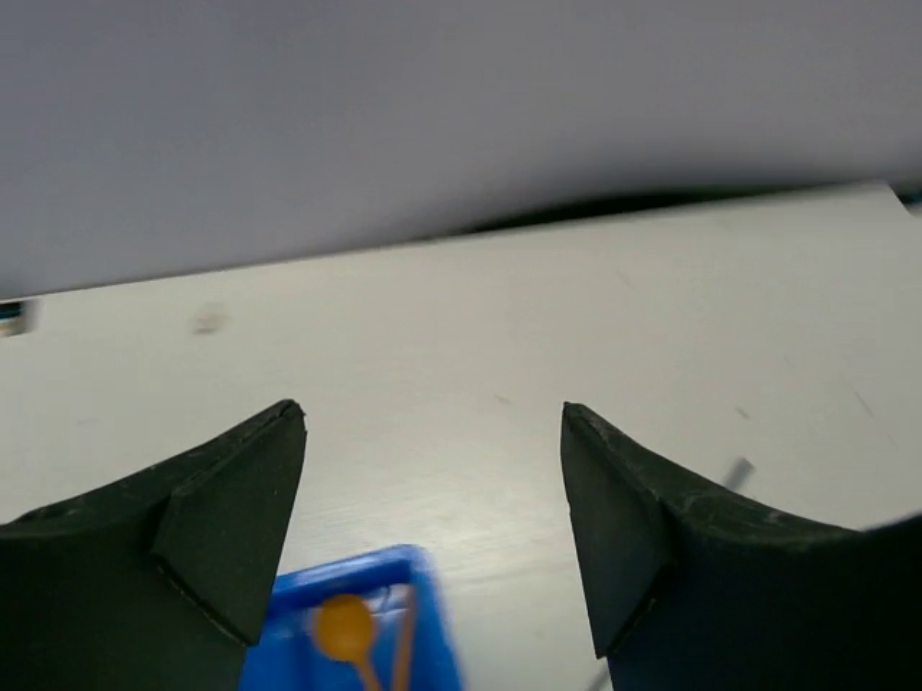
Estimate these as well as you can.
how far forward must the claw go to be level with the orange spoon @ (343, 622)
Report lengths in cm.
about 1.5cm
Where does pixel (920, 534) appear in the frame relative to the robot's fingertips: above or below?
below
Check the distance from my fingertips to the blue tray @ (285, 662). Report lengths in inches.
about 12.4in
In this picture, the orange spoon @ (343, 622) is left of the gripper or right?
left
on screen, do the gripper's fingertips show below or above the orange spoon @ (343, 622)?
above
